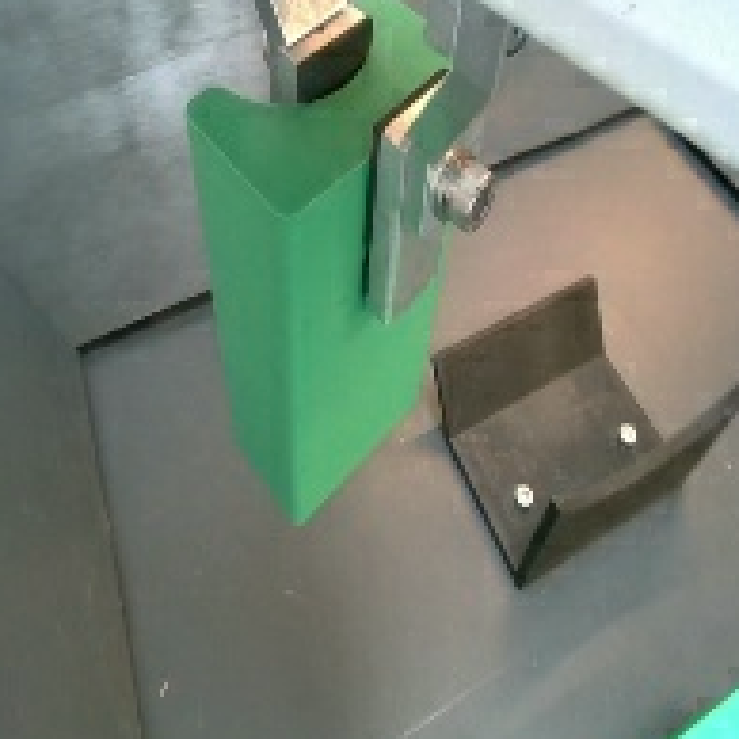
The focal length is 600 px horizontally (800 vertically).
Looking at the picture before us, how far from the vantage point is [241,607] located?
0.326 metres

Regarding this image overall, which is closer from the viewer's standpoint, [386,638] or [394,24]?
[394,24]

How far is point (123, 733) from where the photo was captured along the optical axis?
279 mm

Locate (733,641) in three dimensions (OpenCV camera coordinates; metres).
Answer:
(0.194, 0.109, 0.334)

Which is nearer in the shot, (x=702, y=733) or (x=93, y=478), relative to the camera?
(x=702, y=733)

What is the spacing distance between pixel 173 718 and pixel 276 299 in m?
0.230

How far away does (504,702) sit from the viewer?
12.32 inches

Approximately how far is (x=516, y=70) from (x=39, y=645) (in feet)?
1.461

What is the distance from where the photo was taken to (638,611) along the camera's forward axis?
338 millimetres

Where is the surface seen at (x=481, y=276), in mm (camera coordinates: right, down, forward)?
(81, -51, 441)

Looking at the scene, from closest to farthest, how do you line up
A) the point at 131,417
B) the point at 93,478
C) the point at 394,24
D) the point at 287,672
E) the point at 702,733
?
the point at 394,24
the point at 702,733
the point at 287,672
the point at 93,478
the point at 131,417

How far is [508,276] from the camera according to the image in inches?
17.40

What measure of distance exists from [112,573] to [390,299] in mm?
247

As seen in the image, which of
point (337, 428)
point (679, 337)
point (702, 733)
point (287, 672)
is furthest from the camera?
point (679, 337)

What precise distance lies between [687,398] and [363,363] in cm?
30.5

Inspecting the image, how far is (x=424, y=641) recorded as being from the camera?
324 millimetres

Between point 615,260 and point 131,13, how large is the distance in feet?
1.196

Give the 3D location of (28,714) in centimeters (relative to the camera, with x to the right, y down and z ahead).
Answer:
(-14.9, 11.3, 24.8)

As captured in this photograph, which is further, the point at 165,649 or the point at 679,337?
the point at 679,337

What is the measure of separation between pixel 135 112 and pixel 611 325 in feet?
1.123

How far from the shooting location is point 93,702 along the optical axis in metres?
0.274

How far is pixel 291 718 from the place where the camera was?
0.303 m

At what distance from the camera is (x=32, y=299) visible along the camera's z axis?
37.3 centimetres
